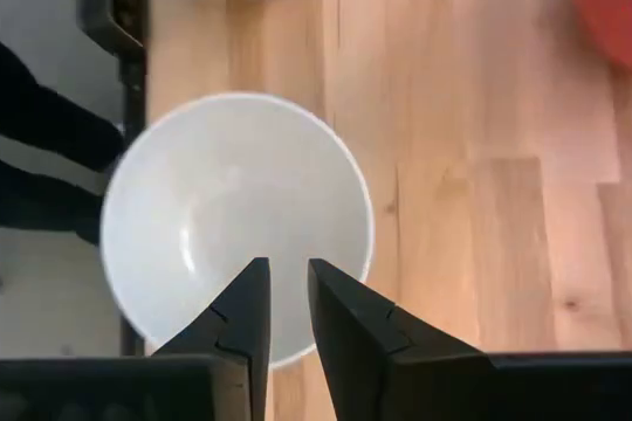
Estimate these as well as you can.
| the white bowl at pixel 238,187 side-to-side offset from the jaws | 27 millimetres left |
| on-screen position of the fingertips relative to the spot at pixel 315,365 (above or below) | above |
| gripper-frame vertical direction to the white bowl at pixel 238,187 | down |
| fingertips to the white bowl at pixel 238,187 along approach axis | 161 millimetres |
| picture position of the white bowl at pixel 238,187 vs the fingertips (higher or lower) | higher |
